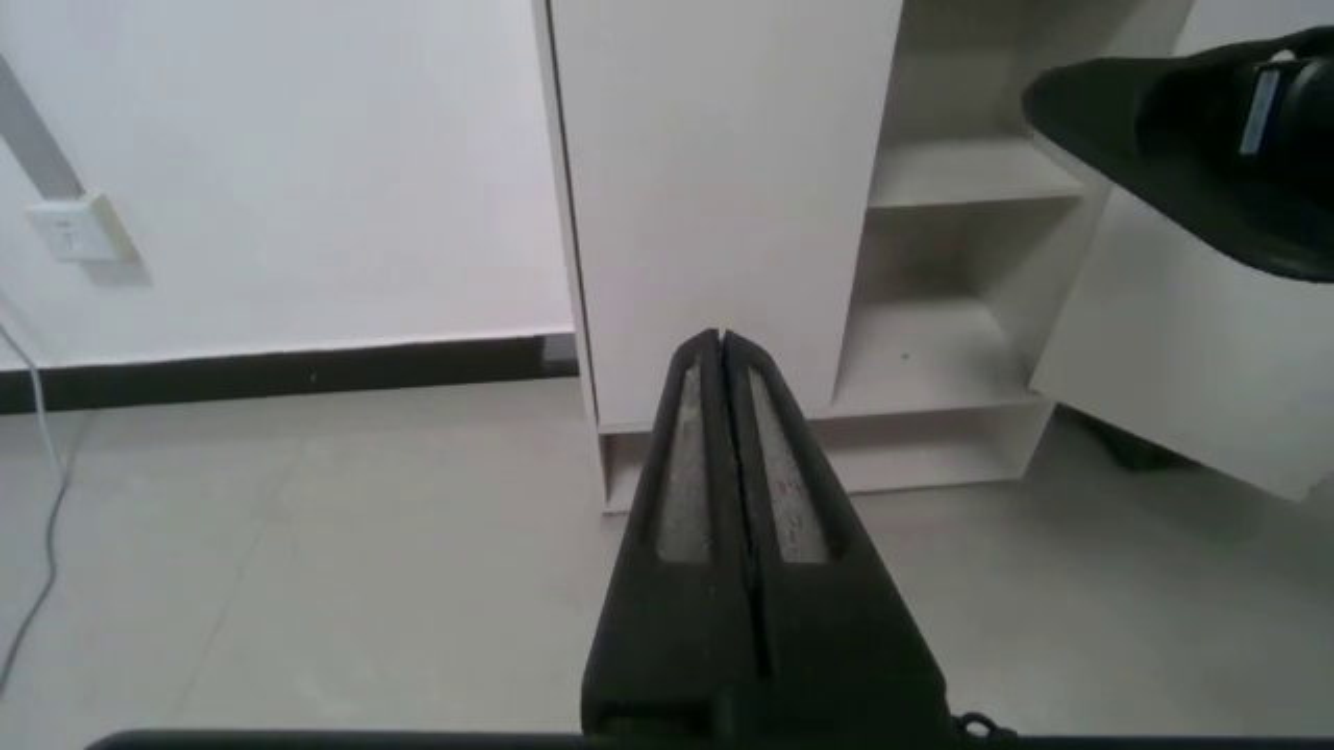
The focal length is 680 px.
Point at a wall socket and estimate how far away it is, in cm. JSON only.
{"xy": [80, 230], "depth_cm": 64.2}
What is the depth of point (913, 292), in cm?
71.4
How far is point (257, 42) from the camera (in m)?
0.581
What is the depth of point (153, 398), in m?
0.770
